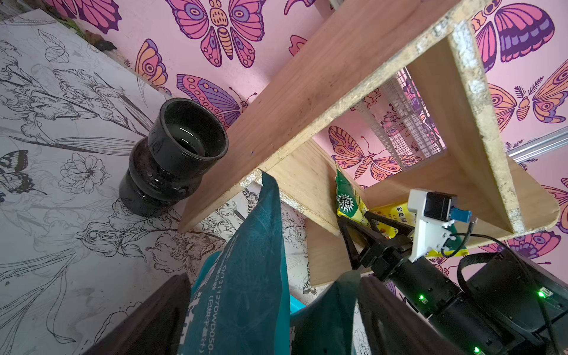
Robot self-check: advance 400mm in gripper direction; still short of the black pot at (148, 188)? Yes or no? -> No
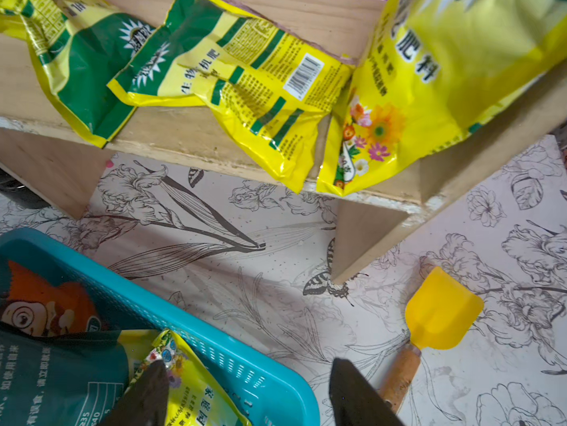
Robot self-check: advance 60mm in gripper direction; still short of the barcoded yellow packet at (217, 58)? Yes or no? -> Yes
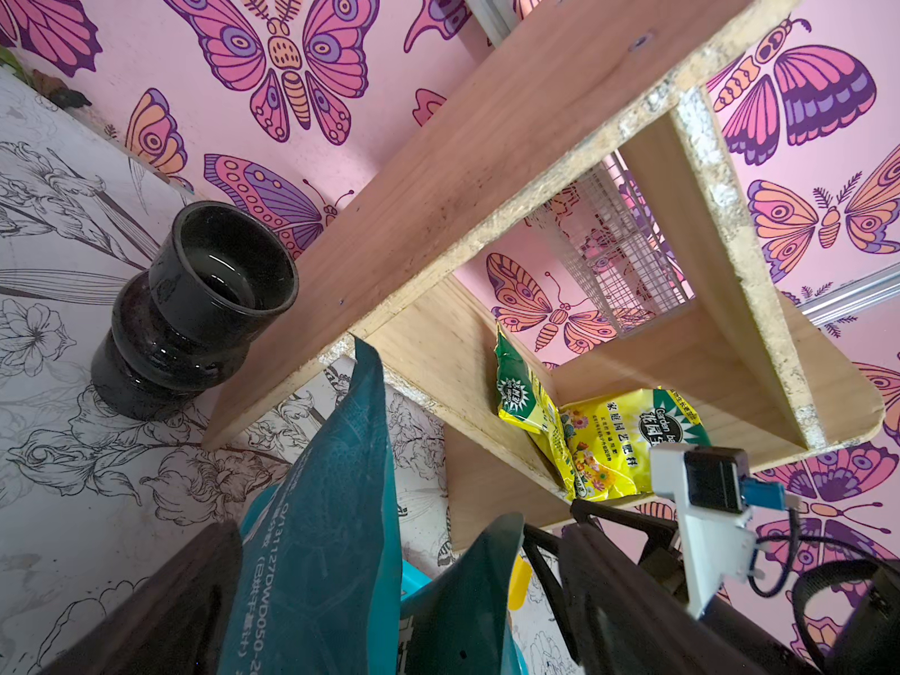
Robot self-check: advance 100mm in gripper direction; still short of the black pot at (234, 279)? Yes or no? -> Yes
